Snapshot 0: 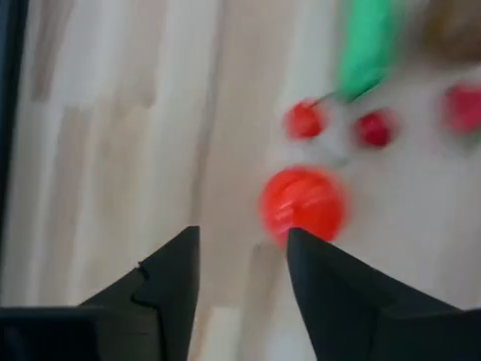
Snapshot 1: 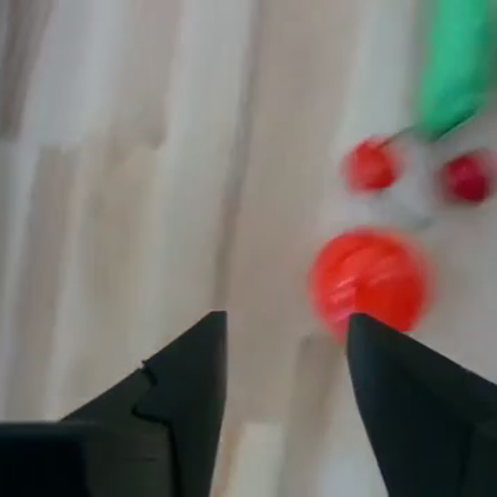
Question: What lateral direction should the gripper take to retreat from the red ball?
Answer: left

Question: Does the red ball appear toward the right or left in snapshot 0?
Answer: right

